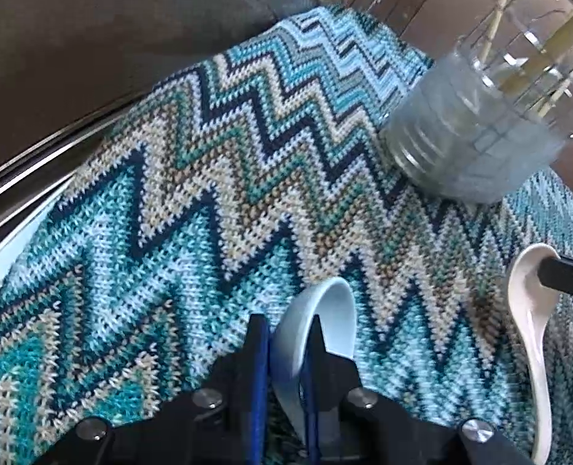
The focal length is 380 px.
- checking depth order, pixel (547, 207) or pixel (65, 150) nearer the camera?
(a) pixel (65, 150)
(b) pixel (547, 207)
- (a) pixel (65, 150)
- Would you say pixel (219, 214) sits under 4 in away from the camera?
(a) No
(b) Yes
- (a) No
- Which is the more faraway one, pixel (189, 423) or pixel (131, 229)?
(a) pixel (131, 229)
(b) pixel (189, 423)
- (a) pixel (131, 229)
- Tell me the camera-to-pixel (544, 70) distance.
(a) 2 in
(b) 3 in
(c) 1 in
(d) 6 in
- (d) 6 in
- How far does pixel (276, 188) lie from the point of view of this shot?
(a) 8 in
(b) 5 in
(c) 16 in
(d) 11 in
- (a) 8 in
